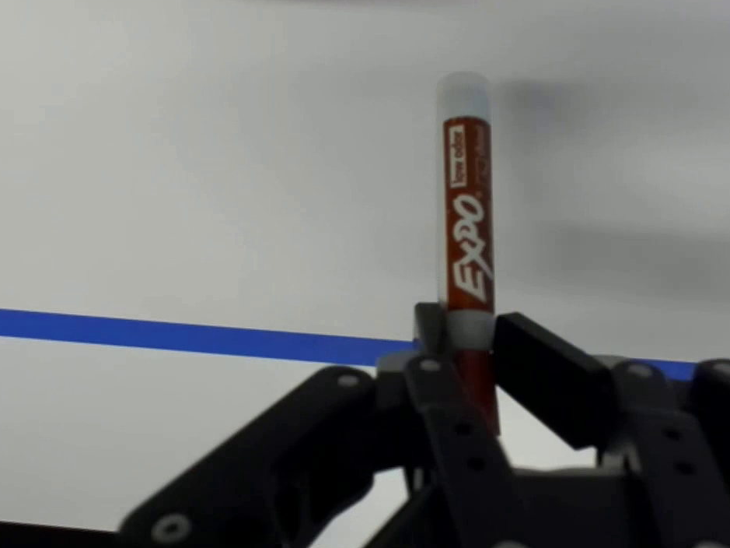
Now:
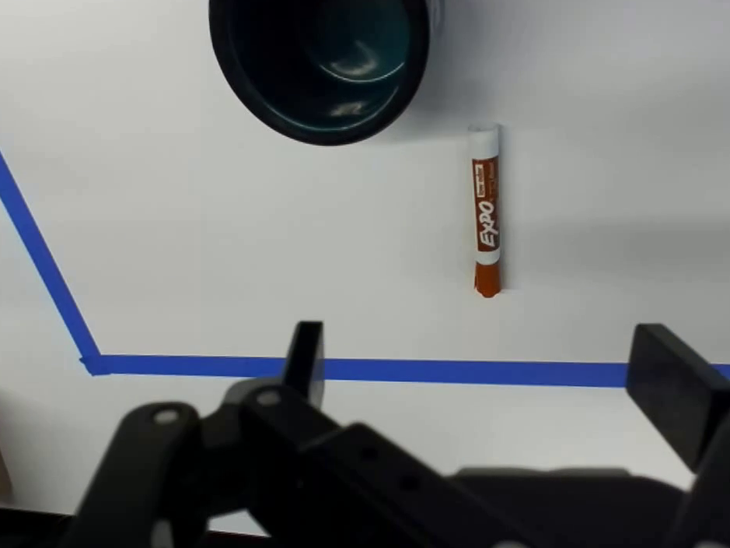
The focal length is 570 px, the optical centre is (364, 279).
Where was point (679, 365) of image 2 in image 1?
on the gripper
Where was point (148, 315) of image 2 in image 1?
out of view
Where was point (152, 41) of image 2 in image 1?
out of view
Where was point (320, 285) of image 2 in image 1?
[127, 218]
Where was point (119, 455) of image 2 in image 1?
on the gripper
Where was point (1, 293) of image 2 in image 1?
out of view
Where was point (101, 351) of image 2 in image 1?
out of view
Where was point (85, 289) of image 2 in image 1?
out of view
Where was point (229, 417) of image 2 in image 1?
on the gripper
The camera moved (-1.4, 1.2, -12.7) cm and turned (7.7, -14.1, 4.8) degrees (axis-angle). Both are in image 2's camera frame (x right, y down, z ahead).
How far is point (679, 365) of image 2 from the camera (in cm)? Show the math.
Same point in image 1: it moves with the camera, so can't triangulate
Estimated depth ~ 13.4 cm
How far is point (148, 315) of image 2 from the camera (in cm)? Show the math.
Same point in image 1: out of view, so can't triangulate
Estimated depth ~ 51.3 cm
